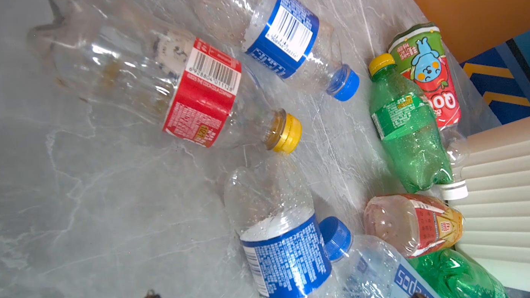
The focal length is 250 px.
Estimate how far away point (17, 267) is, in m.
0.137
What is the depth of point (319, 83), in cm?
23.8
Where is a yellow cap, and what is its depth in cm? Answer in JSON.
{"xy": [383, 60], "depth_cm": 30.9}
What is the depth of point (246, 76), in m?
0.165
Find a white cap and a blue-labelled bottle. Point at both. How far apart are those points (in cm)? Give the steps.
White cap: pixel (454, 191), depth ≈ 32.2 cm
Blue-labelled bottle: pixel (268, 197), depth ≈ 16.5 cm
Gap across the image ≈ 22.6 cm
Depth gap = 32.2 - 16.5 = 15.7 cm
Total distance = sqrt(gap across the image^2 + depth gap^2) = sqrt(22.6^2 + 15.7^2) = 27.5 cm
